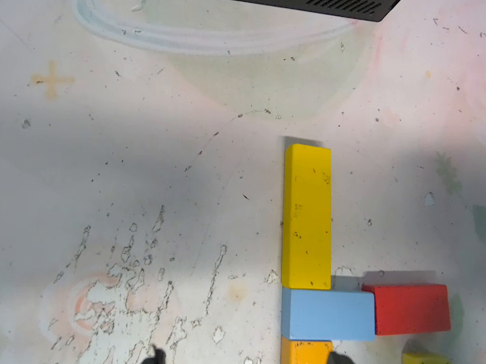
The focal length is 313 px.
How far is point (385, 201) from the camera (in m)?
0.241
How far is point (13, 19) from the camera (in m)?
0.197
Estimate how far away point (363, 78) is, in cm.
25.6
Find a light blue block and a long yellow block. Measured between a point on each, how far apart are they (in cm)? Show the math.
Light blue block: pixel (329, 314), depth ≈ 19.9 cm
Long yellow block: pixel (306, 218), depth ≈ 20.8 cm
Difference across the image ≈ 5.8 cm
Depth difference = 20.8 − 19.9 = 0.9 cm
Straight-line distance = √(difference across the image² + depth difference²) = √(5.8² + 0.9²) = 5.9 cm
